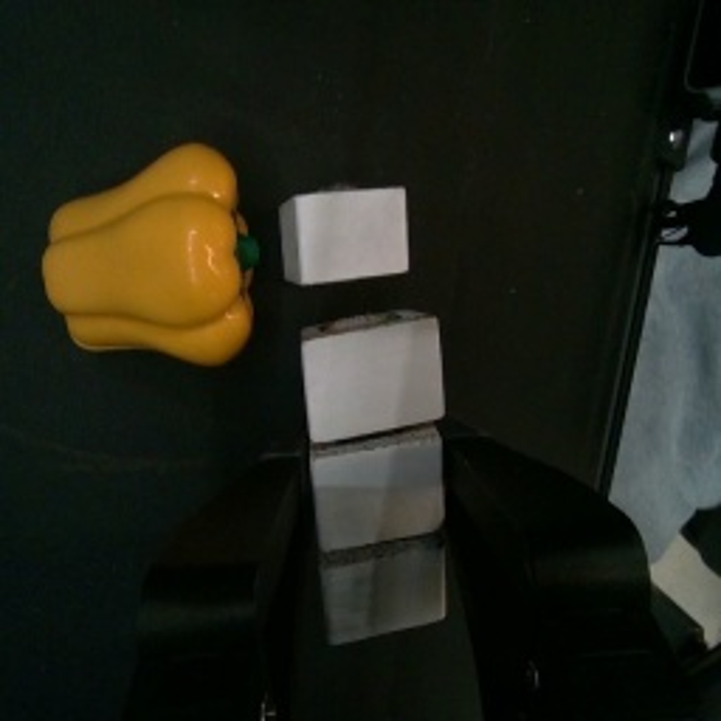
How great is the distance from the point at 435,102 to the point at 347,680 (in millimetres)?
216

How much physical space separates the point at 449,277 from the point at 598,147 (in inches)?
3.74

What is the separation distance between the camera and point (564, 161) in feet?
0.71

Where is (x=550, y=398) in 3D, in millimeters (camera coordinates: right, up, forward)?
(102, -14, 238)

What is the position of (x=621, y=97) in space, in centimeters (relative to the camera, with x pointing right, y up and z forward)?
(13.0, 10.1, 22.0)

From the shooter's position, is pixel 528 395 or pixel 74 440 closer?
pixel 74 440

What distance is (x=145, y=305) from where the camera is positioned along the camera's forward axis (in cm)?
13.2

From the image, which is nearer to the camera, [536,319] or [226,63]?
[226,63]

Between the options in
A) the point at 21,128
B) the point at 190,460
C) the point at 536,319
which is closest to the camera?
the point at 21,128

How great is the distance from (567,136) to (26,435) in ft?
0.83

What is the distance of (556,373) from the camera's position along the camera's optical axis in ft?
0.77

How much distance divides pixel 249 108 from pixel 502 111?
0.372ft

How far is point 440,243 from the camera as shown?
20.2 cm

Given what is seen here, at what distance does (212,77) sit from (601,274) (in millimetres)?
202

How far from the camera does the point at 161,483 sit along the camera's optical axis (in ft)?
0.59

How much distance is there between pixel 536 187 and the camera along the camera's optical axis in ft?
0.70

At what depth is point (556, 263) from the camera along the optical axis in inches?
8.81

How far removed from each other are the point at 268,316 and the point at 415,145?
0.276 feet

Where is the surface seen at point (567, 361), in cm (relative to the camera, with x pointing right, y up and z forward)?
(11.1, 0.1, 23.7)

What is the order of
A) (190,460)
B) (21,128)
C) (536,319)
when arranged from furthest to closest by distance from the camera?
(536,319) → (190,460) → (21,128)

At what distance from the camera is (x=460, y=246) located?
8.09 inches

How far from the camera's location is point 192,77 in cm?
16.0

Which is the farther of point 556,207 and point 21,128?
point 556,207
